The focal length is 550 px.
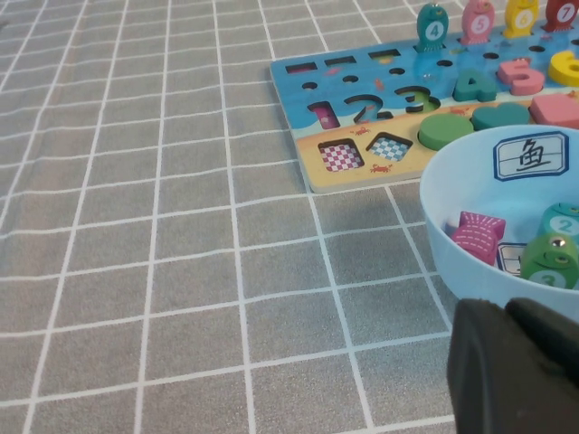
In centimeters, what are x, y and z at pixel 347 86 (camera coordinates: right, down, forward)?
(4.4, -10.5, 42.6)

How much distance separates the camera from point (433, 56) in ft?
1.485

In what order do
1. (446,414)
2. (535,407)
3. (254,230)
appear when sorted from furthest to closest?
(254,230)
(446,414)
(535,407)

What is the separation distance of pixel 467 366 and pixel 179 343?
0.591 feet

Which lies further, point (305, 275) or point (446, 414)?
point (305, 275)

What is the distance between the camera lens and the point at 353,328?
0.259m

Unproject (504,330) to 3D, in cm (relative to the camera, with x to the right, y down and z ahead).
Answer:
(3.7, 1.9, 9.6)

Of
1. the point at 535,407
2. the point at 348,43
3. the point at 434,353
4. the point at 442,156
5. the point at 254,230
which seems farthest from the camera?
the point at 348,43

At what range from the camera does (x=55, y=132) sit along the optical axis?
414 millimetres

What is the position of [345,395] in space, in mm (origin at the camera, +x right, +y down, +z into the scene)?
(23, 73, 234)

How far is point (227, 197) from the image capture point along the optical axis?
1.118 ft

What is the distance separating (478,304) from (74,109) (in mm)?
402

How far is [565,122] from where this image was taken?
1.158 ft

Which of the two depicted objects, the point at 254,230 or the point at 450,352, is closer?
the point at 450,352

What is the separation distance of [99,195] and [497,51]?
1.085 feet

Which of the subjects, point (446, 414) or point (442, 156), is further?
point (442, 156)

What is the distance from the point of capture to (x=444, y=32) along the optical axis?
0.455 meters

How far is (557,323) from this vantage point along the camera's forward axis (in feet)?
0.326

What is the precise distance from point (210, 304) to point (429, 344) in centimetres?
10.8

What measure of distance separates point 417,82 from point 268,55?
138 mm

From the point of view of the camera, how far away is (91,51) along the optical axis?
518 millimetres

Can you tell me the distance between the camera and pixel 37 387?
0.819ft

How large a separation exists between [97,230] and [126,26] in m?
0.310
